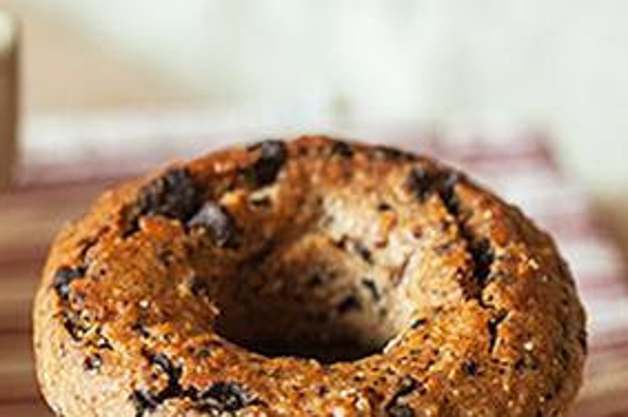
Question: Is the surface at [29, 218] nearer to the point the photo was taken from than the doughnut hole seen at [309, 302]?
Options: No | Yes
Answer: No

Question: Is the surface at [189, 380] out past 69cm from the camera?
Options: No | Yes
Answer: No

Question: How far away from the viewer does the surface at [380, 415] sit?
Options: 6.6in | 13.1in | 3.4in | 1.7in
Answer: 13.1in

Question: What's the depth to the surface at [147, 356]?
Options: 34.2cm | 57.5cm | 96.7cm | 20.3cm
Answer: 34.2cm

